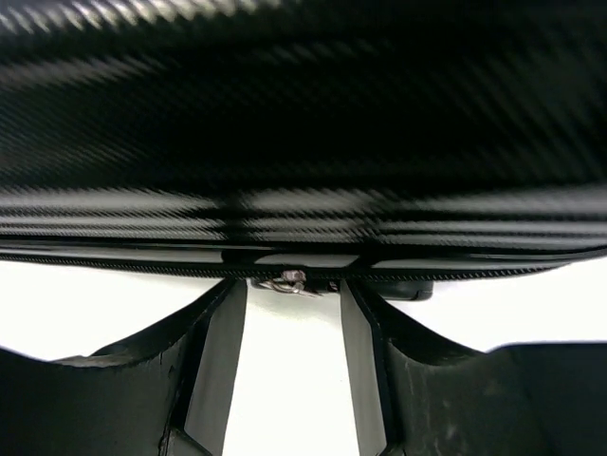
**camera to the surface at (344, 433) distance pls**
21.4 centimetres

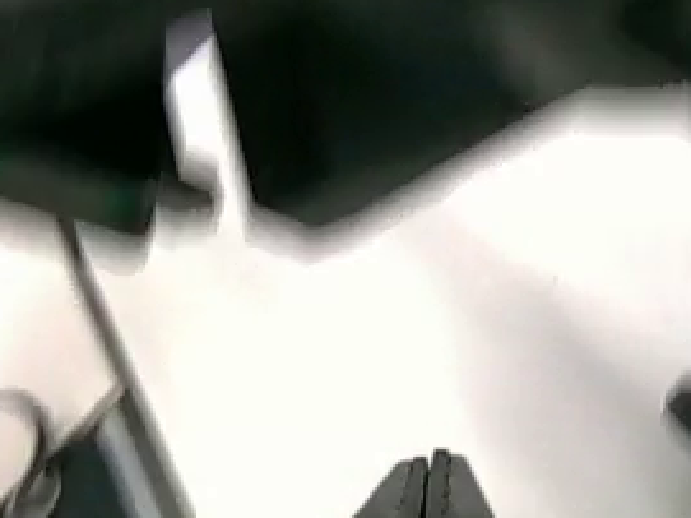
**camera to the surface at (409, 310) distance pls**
37.1 centimetres

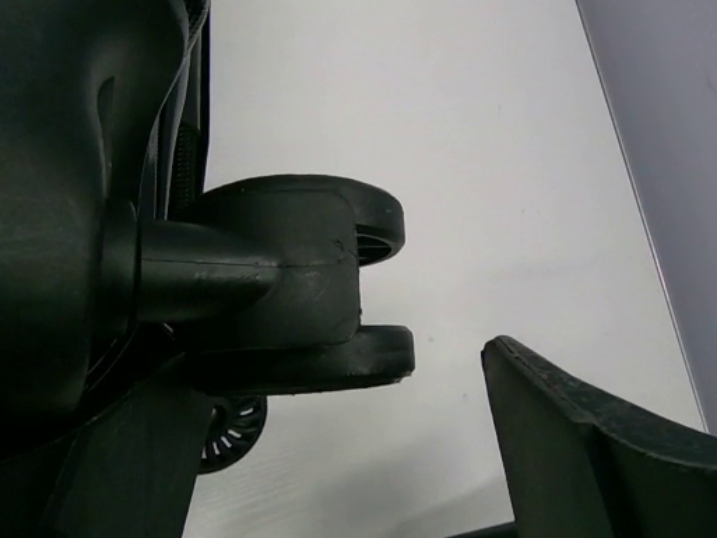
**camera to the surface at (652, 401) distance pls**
46.5 centimetres

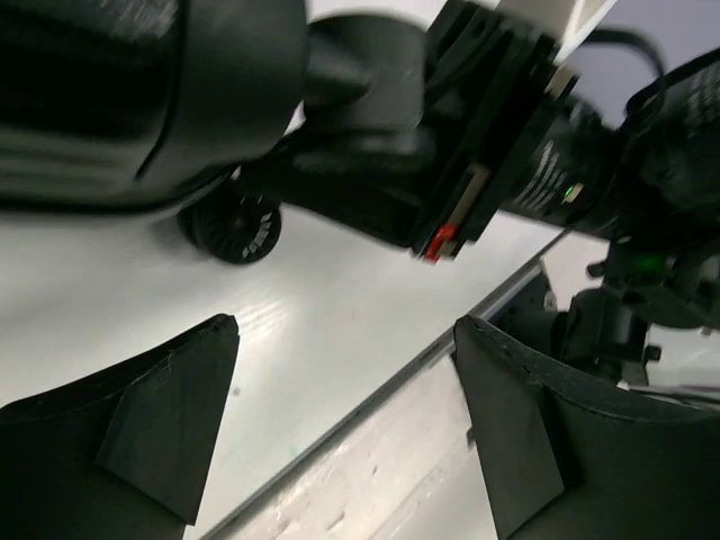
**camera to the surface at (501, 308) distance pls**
47.3 centimetres

